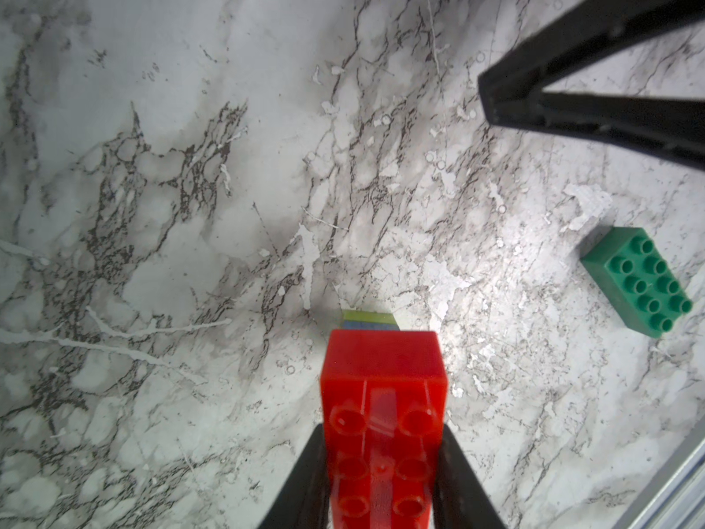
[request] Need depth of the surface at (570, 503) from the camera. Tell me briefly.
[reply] The surface at (570, 503) sits about 207 mm away.
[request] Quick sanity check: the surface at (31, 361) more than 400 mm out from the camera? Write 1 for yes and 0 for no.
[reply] 0
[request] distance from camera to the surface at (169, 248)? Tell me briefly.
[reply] The surface at (169, 248) sits about 172 mm away.
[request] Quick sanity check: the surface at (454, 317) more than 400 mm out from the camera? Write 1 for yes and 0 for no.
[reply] 0
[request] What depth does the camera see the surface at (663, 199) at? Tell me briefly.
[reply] Looks like 176 mm.
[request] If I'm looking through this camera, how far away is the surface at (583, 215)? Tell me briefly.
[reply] The depth is 177 mm.
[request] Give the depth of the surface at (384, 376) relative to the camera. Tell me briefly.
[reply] About 72 mm.
